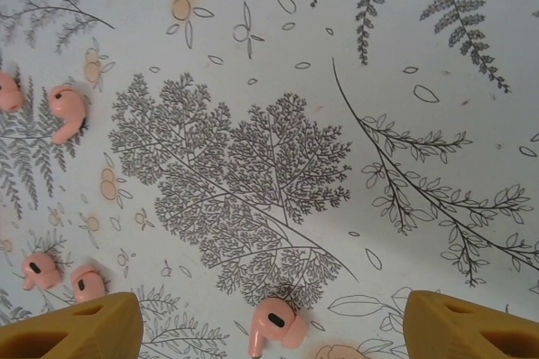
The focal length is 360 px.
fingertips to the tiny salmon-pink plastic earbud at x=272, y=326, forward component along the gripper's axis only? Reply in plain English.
Looking down the gripper's axis, the fingertips are behind the tiny salmon-pink plastic earbud at x=272, y=326 by 2.8 centimetres.
